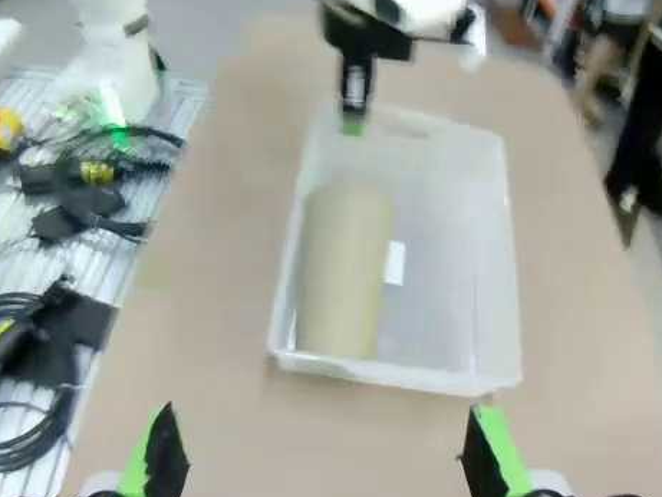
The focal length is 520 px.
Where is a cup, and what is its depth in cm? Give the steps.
Pixel: (346, 265)
Edges: (330, 355), (354, 188)
Size in the image = √((354 - 330)² + (355 - 188)²) = 169 px
Real size ≈ 14.7 cm
Distance = focal length · real size / size in the image = 520 · 14.7 / 169 = 45.2 cm
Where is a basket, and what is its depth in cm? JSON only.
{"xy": [379, 367], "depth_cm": 40.4}
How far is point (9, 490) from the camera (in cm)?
46.3
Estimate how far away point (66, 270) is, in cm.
64.3
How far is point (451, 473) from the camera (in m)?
0.424
